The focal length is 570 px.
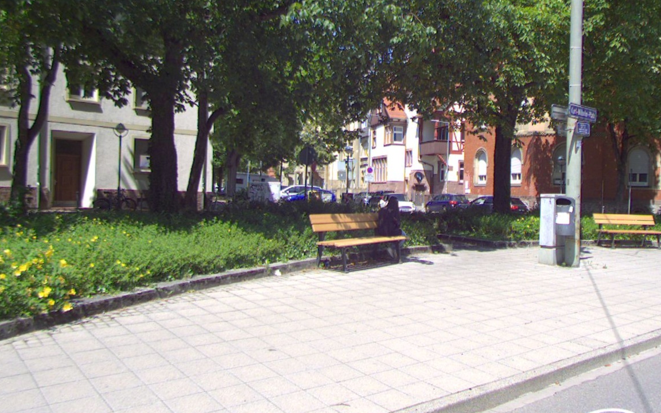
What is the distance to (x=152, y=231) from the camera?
28.1ft

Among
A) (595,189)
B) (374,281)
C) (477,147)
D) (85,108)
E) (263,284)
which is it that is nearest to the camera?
(263,284)

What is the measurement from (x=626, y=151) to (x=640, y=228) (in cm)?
1881

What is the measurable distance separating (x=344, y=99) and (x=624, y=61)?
8298 mm

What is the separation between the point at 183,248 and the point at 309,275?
1835mm

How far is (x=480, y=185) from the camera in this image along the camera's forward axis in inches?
1664

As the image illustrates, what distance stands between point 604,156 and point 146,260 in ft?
113

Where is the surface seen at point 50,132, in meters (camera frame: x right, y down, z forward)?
(-12.33, -3.13, 25.65)

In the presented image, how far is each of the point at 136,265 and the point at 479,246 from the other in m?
8.54

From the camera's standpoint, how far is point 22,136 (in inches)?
830

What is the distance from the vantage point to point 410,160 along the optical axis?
5970 centimetres

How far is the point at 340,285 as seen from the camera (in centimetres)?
755

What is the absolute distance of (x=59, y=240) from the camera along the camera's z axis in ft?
21.6

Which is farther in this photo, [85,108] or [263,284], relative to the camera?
[85,108]

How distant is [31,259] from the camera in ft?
17.6

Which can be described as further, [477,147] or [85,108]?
[477,147]

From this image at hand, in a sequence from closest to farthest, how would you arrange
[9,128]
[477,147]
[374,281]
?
[374,281]
[9,128]
[477,147]

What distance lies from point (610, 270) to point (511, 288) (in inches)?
134

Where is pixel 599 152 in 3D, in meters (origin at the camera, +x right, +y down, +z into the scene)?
(16.89, -3.23, 35.01)

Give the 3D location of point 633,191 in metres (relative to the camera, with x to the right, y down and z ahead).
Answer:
(18.97, -0.87, 34.90)

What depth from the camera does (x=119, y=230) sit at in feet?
28.3

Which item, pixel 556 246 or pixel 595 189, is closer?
pixel 556 246

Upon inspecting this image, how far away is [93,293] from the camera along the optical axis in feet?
19.4
